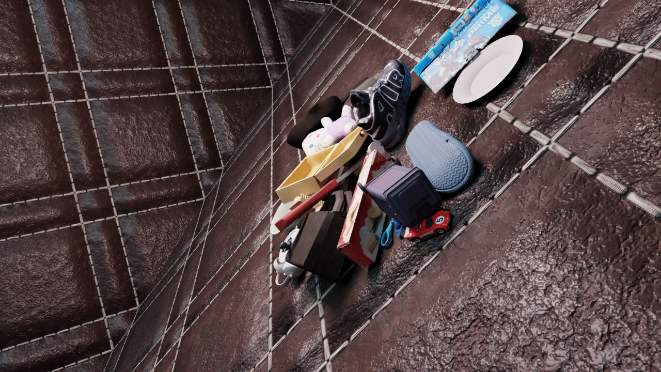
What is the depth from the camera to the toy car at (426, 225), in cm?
83.3
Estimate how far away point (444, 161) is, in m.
0.881
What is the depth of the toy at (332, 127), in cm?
147.3
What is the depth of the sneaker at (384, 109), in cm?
119.0
